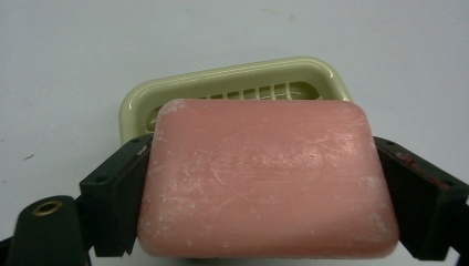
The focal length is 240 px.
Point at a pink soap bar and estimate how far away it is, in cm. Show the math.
Pixel: (266, 187)
Edges: (146, 178), (384, 178)
Apparent span = 384 − 146 = 238 px
Real span ≈ 7.2 cm
Distance from the camera = focal length × real span / apparent span = 240 × 7.2 / 238 = 7.3 cm
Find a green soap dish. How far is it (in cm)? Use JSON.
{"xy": [300, 78], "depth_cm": 14.6}
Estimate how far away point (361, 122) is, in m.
0.080
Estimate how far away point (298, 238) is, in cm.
6.4
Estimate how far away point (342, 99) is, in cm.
13.3
